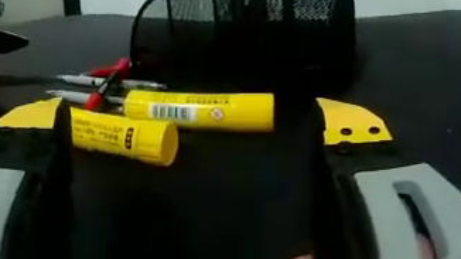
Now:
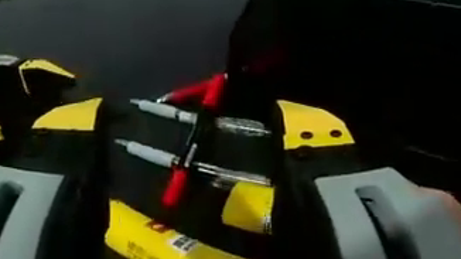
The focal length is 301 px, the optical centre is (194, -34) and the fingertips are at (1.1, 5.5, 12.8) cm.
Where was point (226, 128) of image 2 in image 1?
[129, 84]
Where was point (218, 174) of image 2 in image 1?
[123, 101]
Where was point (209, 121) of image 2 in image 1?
[117, 81]
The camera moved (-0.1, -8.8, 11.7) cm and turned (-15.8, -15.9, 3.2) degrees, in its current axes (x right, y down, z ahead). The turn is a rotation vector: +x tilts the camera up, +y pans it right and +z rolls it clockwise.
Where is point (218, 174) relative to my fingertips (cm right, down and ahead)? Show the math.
Same point in image 1: (123, 101)
Lens distortion: too large to triangulate
Depth ≈ 16.4 cm
Right of the camera ≈ 1.6 cm
Down from the camera ≈ 13.8 cm
From the fingertips = (right, down, depth) - fingertips = (1.6, 13.8, 16.4) - (1.1, 5.5, 12.8) = (0.5, 8.3, 3.6) cm
Between the fingers? no
